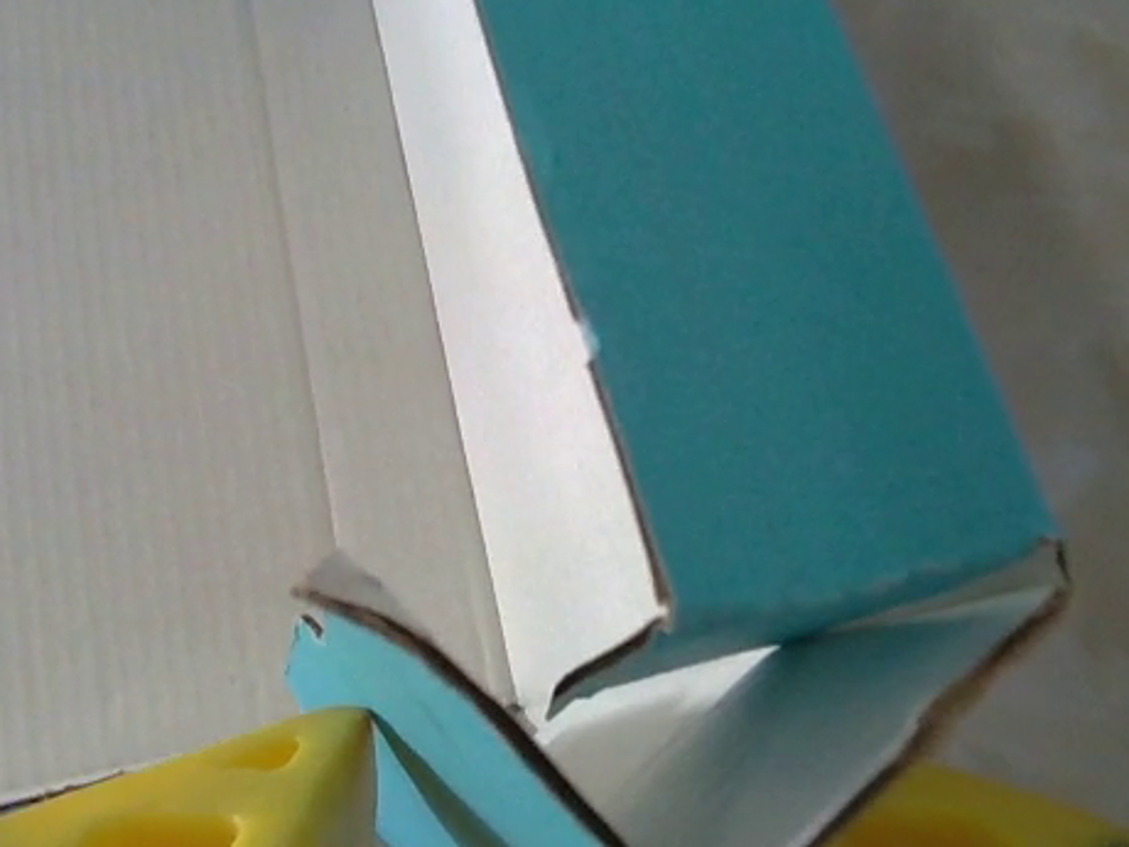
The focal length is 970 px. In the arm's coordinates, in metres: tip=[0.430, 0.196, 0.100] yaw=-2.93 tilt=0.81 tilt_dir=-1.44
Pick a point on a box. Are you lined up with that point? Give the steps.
Box: pixel (177, 281)
Going straight down, the gripper lands at: (498, 755)
Gap right in the picture ≈ -0.065 m
Gap up in the picture ≈ 0.091 m
Picture right, in the arm's axes = (cos(yaw), sin(yaw)) = (cos(-2.93), sin(-2.93)) = (-0.978, -0.210)
Picture up, in the arm's axes = (-sin(yaw), cos(yaw)) = (0.210, -0.978)
Move = gap right × picture right + gap up × picture up = -0.065 × (-0.978, -0.210) + 0.091 × (0.210, -0.978) = (0.083, -0.075) m
Target = tip + move = (0.430, 0.196) + (0.083, -0.075) = (0.513, 0.121) m
Distance to move = √(0.083² + (-0.075)²) = 0.112 m
Lined up (within 0.02 m)? 0.112 ≥ 0.02, so no
